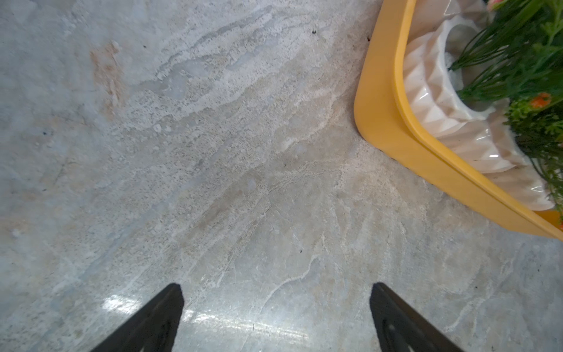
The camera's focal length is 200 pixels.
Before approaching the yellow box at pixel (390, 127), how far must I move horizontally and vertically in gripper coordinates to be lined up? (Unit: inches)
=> 3.9 in right / 1.9 in up
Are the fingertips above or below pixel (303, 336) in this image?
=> above
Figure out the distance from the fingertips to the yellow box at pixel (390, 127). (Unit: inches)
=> 6.1 in
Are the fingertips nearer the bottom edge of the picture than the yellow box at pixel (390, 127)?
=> yes
